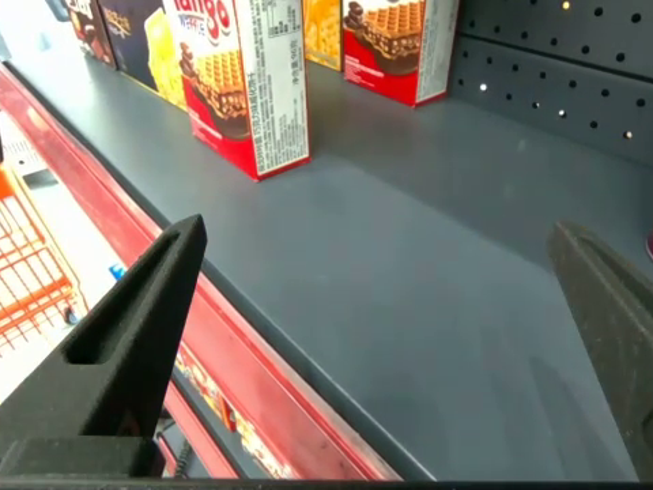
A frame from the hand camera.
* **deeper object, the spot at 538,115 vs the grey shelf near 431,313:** spot at 538,115
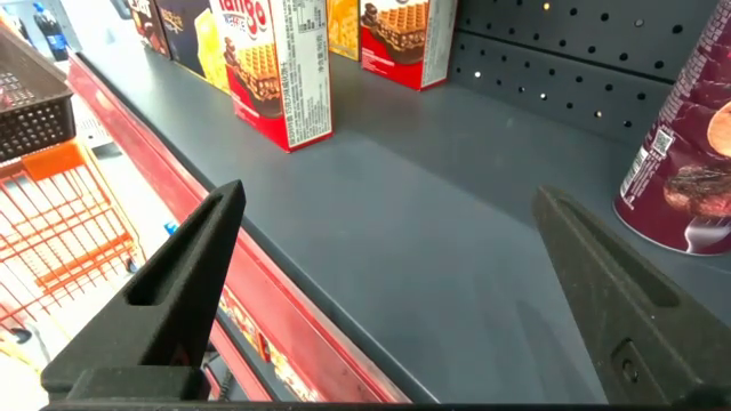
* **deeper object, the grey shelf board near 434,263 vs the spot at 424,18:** spot at 424,18
